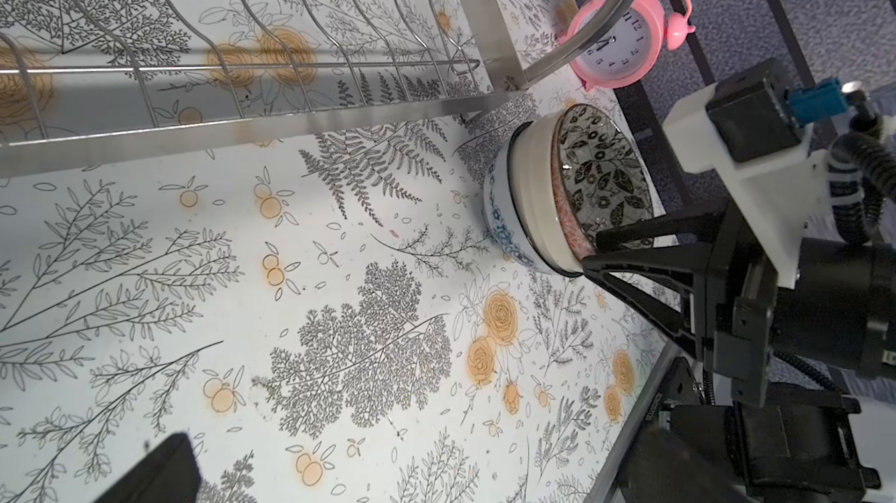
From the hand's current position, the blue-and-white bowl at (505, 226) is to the right.
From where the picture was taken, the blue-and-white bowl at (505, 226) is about 325 millimeters away.
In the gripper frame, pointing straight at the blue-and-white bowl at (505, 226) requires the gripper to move down.
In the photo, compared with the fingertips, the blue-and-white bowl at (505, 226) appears higher.
